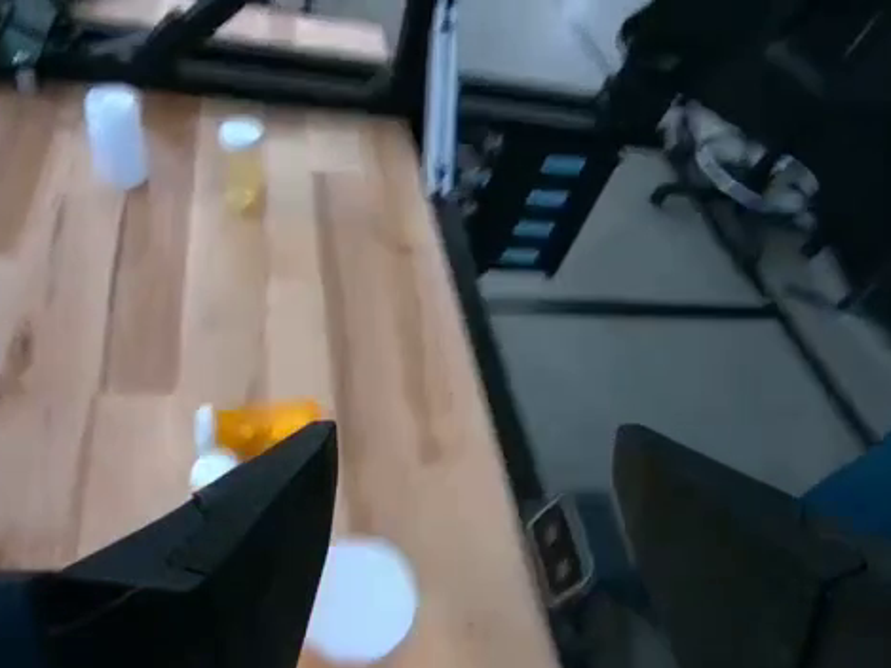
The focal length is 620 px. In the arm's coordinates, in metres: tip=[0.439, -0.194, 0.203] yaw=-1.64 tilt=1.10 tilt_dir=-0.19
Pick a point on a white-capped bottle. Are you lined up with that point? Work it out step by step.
White-capped bottle: pixel (361, 598)
Spot straight below the gripper: below the image
Error right in the image ≈ -0.003 m
Error up in the image ≈ 0.027 m
Image right, in the arm's axes = (cos(yaw), sin(yaw)) = (cos(-1.64), sin(-1.64)) = (-0.069, -0.998)
Image up, in the arm's axes = (-sin(yaw), cos(yaw)) = (0.998, -0.069)
Move = error right · image right + error up · image up = -0.003 · (-0.069, -0.998) + 0.027 · (0.998, -0.069) = (0.027, 0.001) m
Goal = tip + move = (0.439, -0.194) + (0.027, 0.001) = (0.466, -0.193) m
Length of the move = √(0.027² + 0.001²) = 0.027 m
Lined up (within 0.02 m)? 0.027 ≥ 0.02, so no
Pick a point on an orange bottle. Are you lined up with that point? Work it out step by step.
Orange bottle: pixel (270, 422)
Spot straight below the gripper: below the image
Error right in the image ≈ -0.053 m
Error up in the image ≈ 0.131 m
Image right, in the arm's axes = (cos(yaw), sin(yaw)) = (cos(-1.64), sin(-1.64)) = (-0.069, -0.998)
Image up, in the arm's axes = (-sin(yaw), cos(yaw)) = (0.998, -0.069)
Move = error right · image right + error up · image up = -0.053 · (-0.069, -0.998) + 0.131 · (0.998, -0.069) = (0.134, 0.044) m
Goal = tip + move = (0.439, -0.194) + (0.134, 0.044) = (0.573, -0.150) m
Length of the move = √(0.134² + 0.044²) = 0.141 m
Lined up (within 0.02 m)? 0.141 ≥ 0.02, so no
